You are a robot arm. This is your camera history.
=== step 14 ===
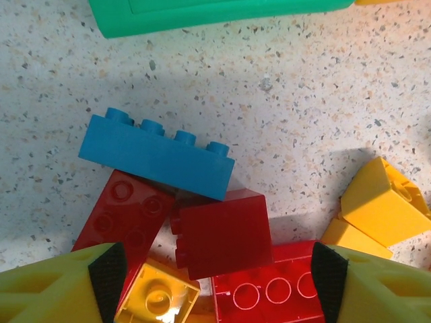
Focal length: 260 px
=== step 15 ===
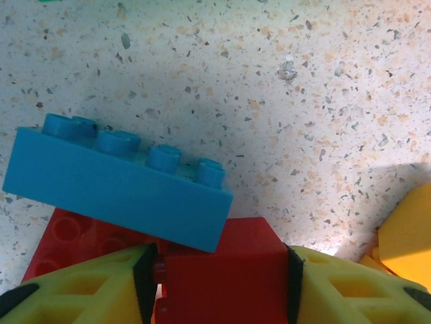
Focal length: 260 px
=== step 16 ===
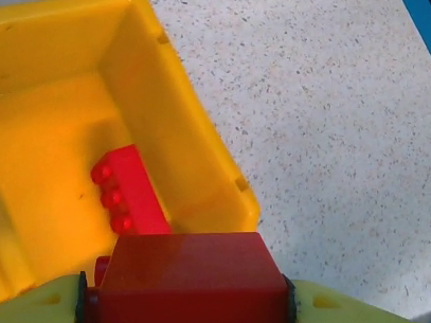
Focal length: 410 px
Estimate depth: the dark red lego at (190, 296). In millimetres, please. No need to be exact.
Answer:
about 78 millimetres
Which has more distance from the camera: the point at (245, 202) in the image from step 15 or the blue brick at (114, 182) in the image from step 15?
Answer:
the point at (245, 202) in the image from step 15
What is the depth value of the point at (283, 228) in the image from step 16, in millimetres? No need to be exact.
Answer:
about 318 millimetres
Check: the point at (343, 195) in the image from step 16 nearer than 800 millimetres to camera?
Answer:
yes
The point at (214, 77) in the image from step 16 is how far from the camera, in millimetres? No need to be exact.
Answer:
about 327 millimetres
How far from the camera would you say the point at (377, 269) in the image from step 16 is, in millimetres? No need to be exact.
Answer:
about 353 millimetres
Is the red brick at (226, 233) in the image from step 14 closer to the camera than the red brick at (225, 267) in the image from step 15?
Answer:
no
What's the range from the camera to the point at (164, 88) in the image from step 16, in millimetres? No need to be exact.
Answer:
about 223 millimetres
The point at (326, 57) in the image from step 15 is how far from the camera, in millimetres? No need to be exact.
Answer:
about 104 millimetres
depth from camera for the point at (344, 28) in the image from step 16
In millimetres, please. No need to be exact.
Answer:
about 426 millimetres
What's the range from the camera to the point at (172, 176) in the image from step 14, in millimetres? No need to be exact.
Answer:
about 112 millimetres
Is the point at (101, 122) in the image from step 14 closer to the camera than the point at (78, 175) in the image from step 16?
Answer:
yes
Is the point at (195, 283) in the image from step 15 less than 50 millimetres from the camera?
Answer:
no
